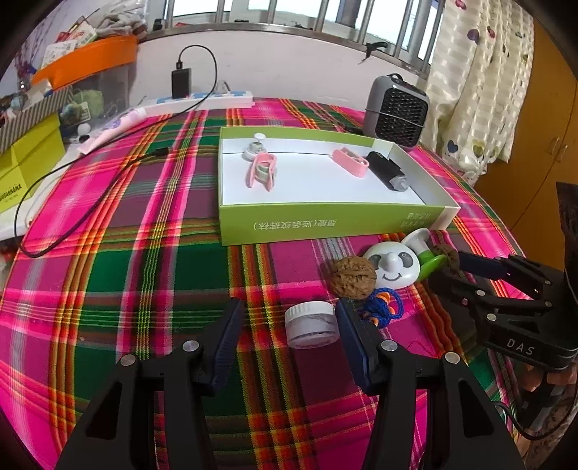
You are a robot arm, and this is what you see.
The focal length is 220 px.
Prompt: As seen in the photo, which lies farther from the camera: the surface at (146, 254) or the jar @ (311, 324)?
(a) the surface at (146, 254)
(b) the jar @ (311, 324)
Response: (a)

Prompt: Estimate how far from the lens the surface at (333, 297) is.
(a) 14.0cm
(b) 7.0cm
(c) 28.0cm
(d) 55.9cm
Response: (a)

Prompt: Is the distance from the camera to the walnut @ (351, 277) smaller than the distance from the camera to the surface at (356, 340)?
(a) Yes
(b) No
Response: (b)

Prompt: Which object lies further away from the lens, the surface at (255, 325) or the surface at (467, 209)?
(a) the surface at (255, 325)
(b) the surface at (467, 209)
Response: (b)

Prompt: Can you tell how far the surface at (352, 338) is from the camera?
(a) 8.4cm
(b) 4.7cm
Response: (a)

